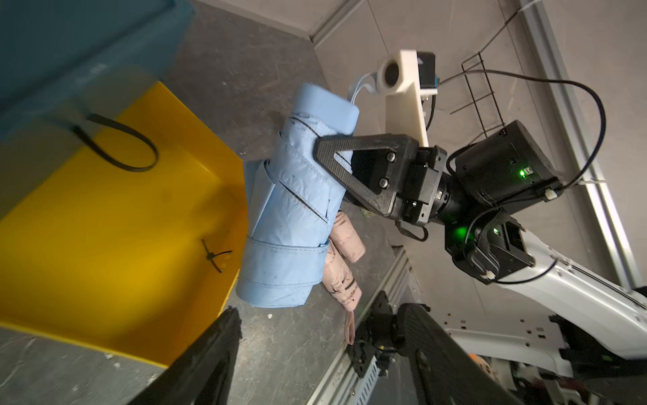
Given the surface at (286, 193) and the surface at (197, 313), return the one closer to the camera.
Answer: the surface at (286, 193)
i need the depth for the surface at (209, 282)
Use centimeters.
Answer: 24.5 cm
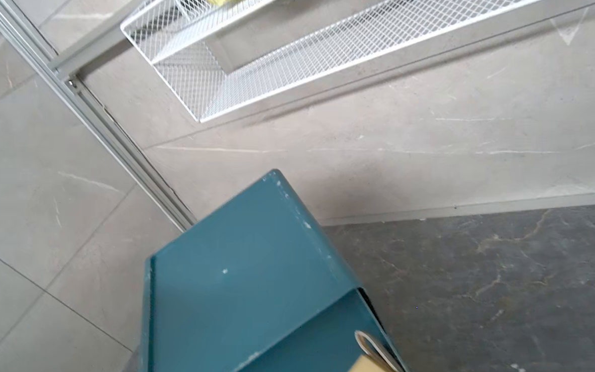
Given the surface at (309, 222) and the surface at (323, 169), return the one closer to the camera.
Answer: the surface at (309, 222)
i need the depth for the surface at (111, 371)
Use centimeters.
Answer: 65.6 cm
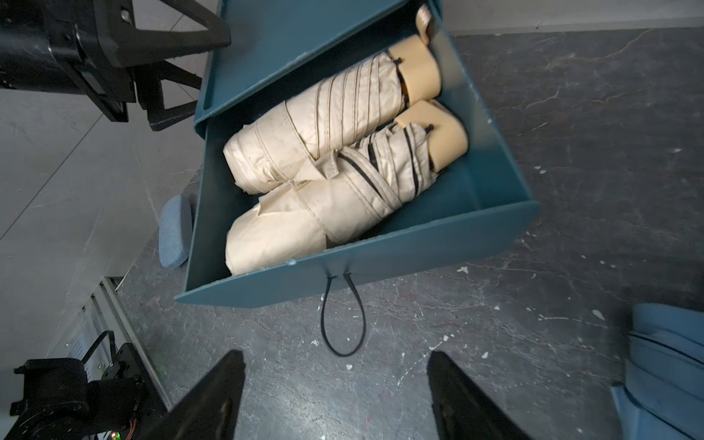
Given the surface at (216, 408) and the surface at (68, 292), return the one closer to the camera.
Answer: the surface at (216, 408)
i need the depth for the surface at (180, 334)
Use centimeters.
Answer: 41.1 cm
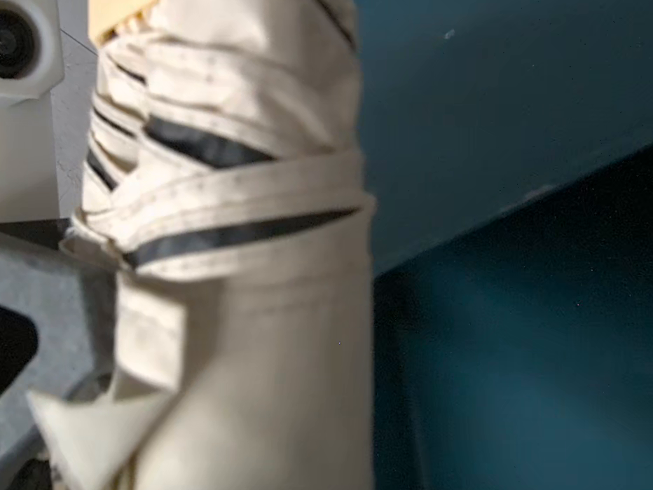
Given the surface at (464, 219) and the surface at (106, 9), return the one closer to the camera.
Answer: the surface at (106, 9)
i need the depth for the surface at (90, 209)
Use centimeters.
Answer: 7.1 cm
